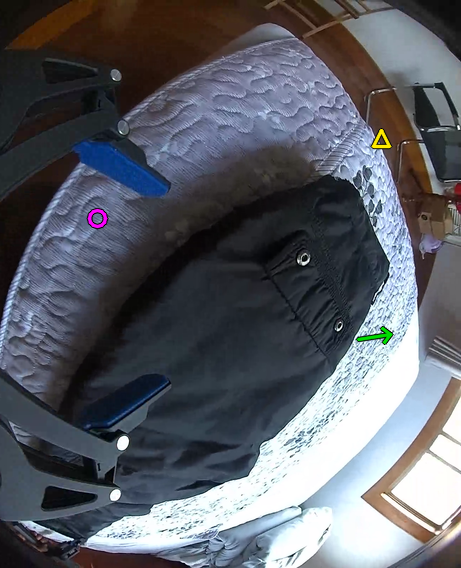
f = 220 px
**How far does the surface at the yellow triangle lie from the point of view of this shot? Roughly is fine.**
Maybe 120 centimetres.

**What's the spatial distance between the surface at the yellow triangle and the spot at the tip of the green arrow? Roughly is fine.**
Estimated: 176 centimetres.

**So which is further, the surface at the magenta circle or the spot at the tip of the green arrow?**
The spot at the tip of the green arrow, it's more distant.

